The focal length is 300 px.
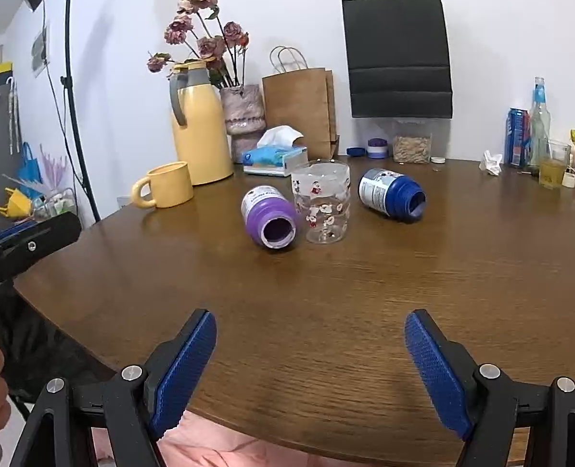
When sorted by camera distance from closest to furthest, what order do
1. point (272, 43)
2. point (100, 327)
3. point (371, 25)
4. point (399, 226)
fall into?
point (100, 327) < point (399, 226) < point (371, 25) < point (272, 43)

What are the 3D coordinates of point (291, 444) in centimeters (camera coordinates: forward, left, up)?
(15.2, 0.0, -13.2)

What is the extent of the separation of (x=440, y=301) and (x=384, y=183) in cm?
19.8

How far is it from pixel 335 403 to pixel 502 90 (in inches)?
33.57

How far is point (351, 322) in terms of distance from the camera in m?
0.24

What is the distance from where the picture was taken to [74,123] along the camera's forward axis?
81.2 centimetres

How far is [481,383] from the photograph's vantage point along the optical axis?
0.06m

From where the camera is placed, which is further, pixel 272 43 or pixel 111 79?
pixel 111 79

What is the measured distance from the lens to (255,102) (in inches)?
31.86

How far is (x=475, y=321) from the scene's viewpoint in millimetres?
212

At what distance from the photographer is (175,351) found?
85 millimetres

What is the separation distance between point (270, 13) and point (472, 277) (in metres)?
0.90

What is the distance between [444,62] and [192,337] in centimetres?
71.2

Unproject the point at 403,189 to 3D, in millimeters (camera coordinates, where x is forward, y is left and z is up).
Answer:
(375, -156, 59)

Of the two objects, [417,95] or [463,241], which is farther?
[417,95]

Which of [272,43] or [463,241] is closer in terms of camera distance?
[463,241]

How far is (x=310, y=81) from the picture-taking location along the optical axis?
74.5cm

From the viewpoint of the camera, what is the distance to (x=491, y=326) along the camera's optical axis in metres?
0.20

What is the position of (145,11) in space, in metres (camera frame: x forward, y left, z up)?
(0.862, 0.612, 0.910)

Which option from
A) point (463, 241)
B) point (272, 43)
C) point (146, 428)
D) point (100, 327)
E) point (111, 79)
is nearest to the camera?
point (146, 428)

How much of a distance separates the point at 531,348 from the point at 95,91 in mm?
1754

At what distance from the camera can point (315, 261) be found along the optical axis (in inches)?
13.33

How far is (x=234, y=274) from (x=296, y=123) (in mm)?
602
